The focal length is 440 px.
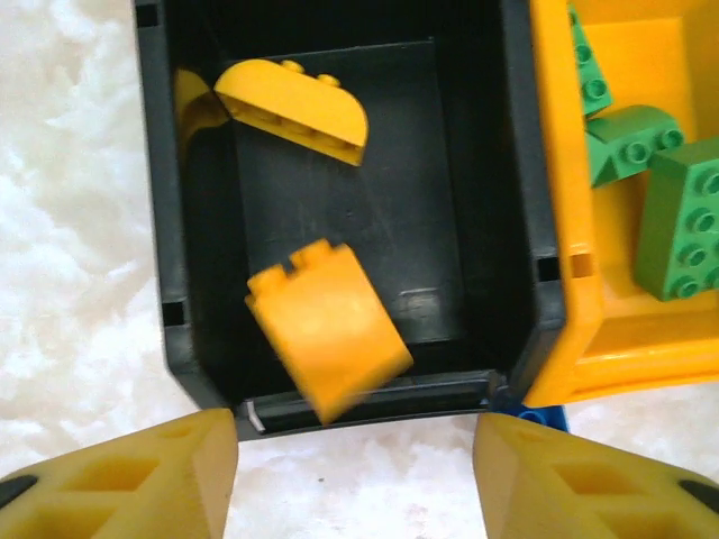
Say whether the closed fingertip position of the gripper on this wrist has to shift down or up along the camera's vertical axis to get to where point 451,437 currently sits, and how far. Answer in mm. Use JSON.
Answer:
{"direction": "down", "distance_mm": 44}

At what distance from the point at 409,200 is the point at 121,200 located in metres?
0.136

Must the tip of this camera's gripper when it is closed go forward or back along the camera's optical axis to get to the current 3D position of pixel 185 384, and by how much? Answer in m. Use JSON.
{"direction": "forward", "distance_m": 0.042}

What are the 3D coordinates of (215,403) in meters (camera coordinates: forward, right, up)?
(0.148, -0.046, -0.044)

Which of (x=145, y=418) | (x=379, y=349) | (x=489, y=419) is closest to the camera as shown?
(x=489, y=419)

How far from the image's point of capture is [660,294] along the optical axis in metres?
0.190

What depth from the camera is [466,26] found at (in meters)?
0.162

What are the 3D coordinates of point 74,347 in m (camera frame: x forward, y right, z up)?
(0.206, -0.131, -0.035)

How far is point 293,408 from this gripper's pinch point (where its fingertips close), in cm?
7.7

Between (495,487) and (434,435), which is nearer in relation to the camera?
(495,487)

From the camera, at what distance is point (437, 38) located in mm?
200

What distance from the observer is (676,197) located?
168mm

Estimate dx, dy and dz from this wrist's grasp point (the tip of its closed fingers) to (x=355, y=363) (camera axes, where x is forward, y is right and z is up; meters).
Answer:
(0.062, 0.000, 0.003)

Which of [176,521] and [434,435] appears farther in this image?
[434,435]

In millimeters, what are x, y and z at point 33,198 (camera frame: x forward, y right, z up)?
(207, -151, 36)

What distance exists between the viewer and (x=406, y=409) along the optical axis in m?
0.174

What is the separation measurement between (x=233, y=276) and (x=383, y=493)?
0.124 m

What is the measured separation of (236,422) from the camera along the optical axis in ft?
0.532

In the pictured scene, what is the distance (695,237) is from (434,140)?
115mm

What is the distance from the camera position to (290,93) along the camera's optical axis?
6.88 inches

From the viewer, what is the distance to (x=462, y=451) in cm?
20.9

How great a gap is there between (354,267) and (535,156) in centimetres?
6.8

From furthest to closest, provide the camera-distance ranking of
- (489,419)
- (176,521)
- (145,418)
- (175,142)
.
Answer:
1. (145,418)
2. (175,142)
3. (489,419)
4. (176,521)

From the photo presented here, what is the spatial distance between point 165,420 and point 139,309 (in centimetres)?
5.4

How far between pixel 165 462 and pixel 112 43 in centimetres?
21.4

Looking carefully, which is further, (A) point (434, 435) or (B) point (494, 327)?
(A) point (434, 435)

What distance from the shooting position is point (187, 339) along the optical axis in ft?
0.424
